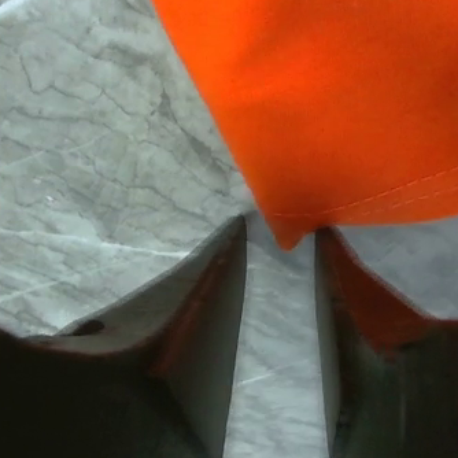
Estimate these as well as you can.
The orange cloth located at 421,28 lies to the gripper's right.
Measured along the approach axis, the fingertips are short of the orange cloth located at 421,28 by 13 millimetres.
